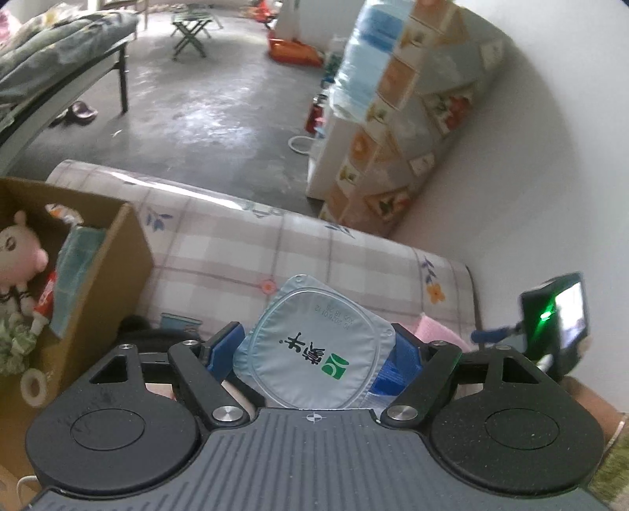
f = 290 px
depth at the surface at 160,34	165.9 centimeters
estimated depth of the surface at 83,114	94.4 centimeters
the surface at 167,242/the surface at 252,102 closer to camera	the surface at 167,242
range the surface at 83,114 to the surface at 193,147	67.5 centimeters
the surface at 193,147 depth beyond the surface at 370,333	90.4 centimeters
